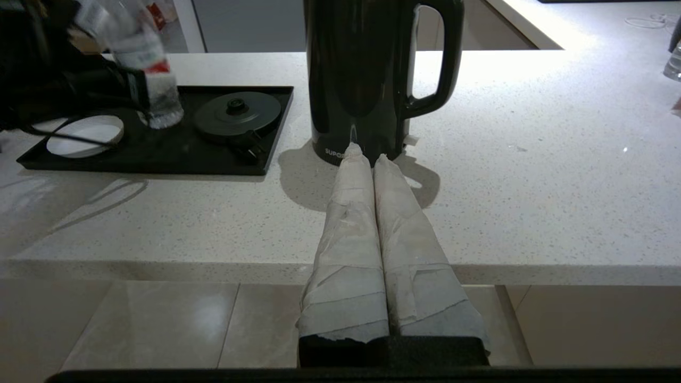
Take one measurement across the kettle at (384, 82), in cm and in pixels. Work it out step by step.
Actual span: about 17.4 cm
Endpoints: (308, 82), (456, 82)
Apparent span = 456 - 308 = 148 px
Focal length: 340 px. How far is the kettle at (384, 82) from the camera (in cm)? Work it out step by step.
Distance = focal length * actual span / apparent span = 340 * 17.4 / 148 = 40.0 cm
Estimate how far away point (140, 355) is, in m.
1.116
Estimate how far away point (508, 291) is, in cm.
111.1
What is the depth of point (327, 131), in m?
0.441
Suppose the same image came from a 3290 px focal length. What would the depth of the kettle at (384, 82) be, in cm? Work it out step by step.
Distance = focal length * actual span / apparent span = 3290 * 17.4 / 148 = 386.8 cm
